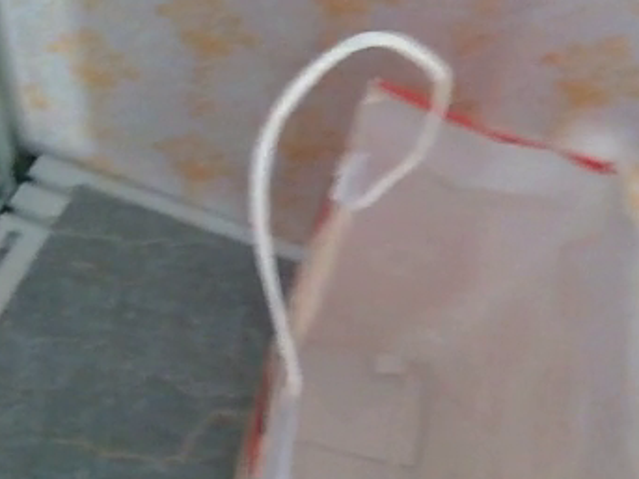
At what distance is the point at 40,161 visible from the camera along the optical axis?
22.53 inches

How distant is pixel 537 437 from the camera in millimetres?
319

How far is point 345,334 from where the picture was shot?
496 mm

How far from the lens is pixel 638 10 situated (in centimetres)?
35.0

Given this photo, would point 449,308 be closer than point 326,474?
Yes

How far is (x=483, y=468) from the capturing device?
1.236 ft

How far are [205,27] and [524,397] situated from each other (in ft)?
0.903

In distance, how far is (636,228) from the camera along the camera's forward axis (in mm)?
279

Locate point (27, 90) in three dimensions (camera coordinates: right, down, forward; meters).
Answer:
(-0.206, -0.105, 0.529)

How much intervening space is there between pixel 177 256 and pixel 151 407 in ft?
0.376

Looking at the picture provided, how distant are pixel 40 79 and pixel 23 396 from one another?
0.215m

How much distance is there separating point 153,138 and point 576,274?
1.075 feet

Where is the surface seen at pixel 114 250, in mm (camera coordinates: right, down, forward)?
(-146, 8, 531)

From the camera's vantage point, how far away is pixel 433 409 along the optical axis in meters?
0.499

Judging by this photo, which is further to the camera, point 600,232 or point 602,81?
point 602,81

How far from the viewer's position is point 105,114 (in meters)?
0.526

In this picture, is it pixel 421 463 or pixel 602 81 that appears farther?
pixel 421 463
